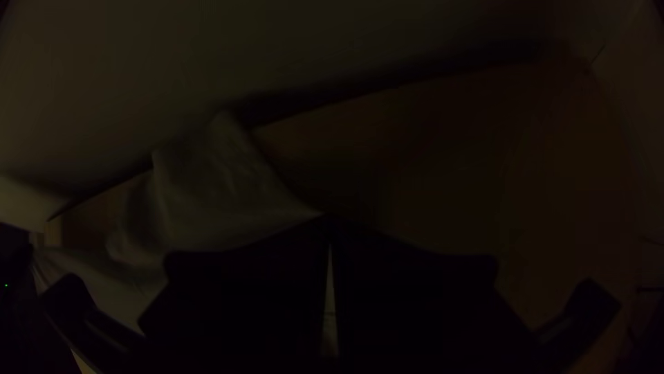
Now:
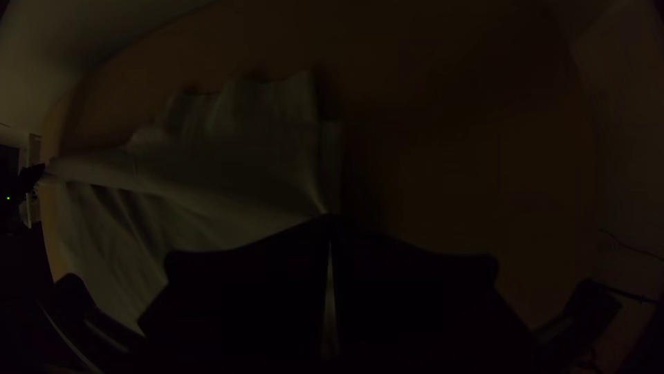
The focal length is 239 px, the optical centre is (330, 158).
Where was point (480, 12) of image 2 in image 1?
[525, 126]
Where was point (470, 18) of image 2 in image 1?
[514, 147]
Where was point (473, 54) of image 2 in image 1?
[518, 223]
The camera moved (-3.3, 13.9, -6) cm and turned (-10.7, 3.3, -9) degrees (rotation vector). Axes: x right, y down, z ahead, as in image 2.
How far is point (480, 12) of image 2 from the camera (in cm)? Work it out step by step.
In image 1: (525, 126)
Lens distortion: too large to triangulate
Depth ≈ 19.0 cm
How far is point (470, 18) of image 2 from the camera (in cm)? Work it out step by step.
In image 1: (514, 147)
Lens distortion: too large to triangulate
Depth ≈ 19.1 cm
